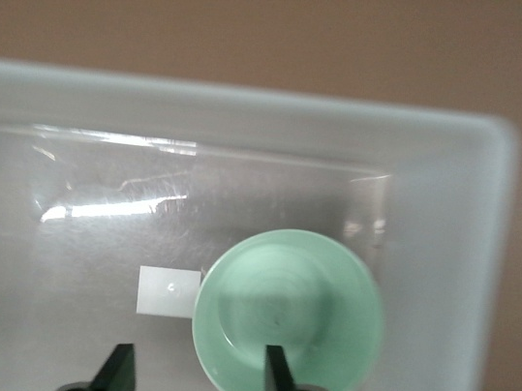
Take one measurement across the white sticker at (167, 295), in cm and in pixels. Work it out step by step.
Physical span ≈ 3.5 cm
Edge pixels: (166, 315), (170, 268)
Span in the image = √((170 − 166)² + (315 − 268)²) = 47 px
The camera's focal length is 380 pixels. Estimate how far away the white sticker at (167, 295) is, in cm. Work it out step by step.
Depth = focal length × physical span ÷ span in the image = 380 × 3.5 ÷ 47 = 28.3 cm
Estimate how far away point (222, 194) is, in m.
0.272
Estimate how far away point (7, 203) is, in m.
0.267
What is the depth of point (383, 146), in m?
0.225
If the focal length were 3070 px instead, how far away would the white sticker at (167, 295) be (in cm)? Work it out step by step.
Depth = focal length × physical span ÷ span in the image = 3070 × 3.5 ÷ 47 = 228.6 cm
